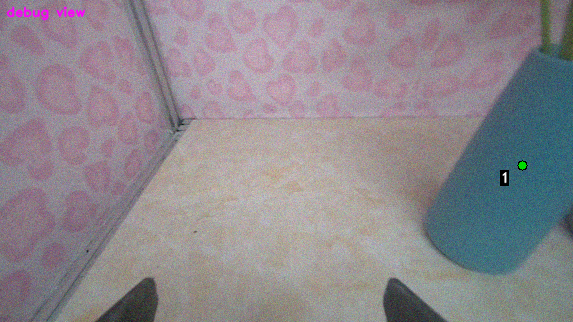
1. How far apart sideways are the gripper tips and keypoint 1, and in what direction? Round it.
9 inches right
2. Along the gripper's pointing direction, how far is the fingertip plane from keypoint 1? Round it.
4 inches
